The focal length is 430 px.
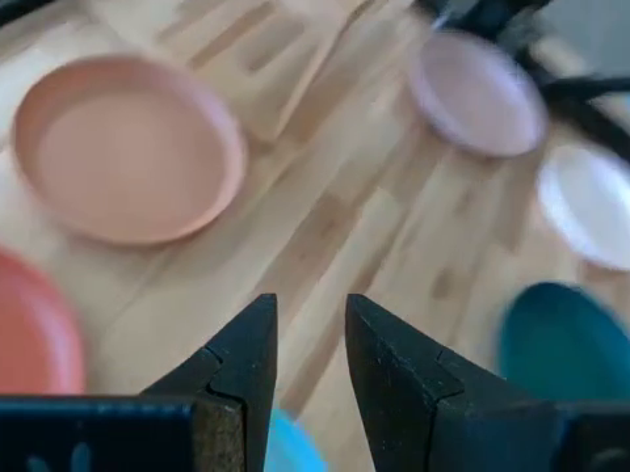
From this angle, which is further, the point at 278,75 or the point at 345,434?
the point at 278,75

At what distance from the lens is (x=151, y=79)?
1.275 ft

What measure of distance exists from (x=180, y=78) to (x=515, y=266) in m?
0.410

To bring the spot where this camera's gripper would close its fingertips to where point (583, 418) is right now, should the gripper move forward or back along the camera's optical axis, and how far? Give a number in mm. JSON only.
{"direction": "back", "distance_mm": 72}

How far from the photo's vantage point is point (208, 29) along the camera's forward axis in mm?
456

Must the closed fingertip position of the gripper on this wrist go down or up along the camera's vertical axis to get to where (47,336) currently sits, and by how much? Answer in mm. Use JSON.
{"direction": "down", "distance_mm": 49}

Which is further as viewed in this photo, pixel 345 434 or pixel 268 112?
pixel 268 112

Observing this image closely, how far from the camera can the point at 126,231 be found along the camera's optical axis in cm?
32.6

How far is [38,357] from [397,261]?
12.39 inches

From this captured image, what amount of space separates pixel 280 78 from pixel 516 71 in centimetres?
40.1

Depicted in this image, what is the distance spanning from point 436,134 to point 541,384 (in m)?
0.301

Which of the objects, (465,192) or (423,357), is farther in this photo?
(465,192)

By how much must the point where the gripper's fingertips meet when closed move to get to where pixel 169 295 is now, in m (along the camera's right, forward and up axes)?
(-0.113, 0.211, -0.026)

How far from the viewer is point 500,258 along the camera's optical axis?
1.610 feet

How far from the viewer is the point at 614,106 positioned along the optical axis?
0.749 metres

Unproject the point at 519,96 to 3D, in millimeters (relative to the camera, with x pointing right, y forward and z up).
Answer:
(283, 617, 195)

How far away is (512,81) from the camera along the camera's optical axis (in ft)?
2.042

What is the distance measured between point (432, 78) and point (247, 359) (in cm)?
58.7

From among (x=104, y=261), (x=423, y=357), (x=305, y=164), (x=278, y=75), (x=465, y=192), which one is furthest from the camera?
(x=465, y=192)

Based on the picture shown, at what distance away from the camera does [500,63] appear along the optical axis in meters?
0.629

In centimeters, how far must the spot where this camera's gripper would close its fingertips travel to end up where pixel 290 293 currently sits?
25.9

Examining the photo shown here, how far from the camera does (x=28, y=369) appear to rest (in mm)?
261

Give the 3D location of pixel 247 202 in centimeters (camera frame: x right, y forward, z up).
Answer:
(-6.2, 38.5, 3.0)

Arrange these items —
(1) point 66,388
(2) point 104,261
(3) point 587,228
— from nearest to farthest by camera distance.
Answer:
(1) point 66,388, (2) point 104,261, (3) point 587,228

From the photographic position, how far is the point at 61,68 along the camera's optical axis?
34.0 cm

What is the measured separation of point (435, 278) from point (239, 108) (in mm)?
262

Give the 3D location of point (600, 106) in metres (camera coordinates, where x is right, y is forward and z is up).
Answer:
(0.449, 0.709, 0.204)
